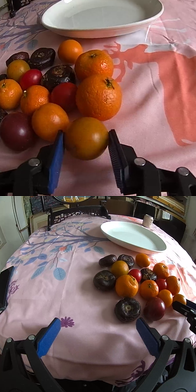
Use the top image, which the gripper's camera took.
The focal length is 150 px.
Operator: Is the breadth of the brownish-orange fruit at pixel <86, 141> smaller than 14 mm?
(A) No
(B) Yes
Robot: A
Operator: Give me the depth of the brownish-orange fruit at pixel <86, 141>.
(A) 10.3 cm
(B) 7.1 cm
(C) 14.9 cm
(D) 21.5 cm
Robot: A
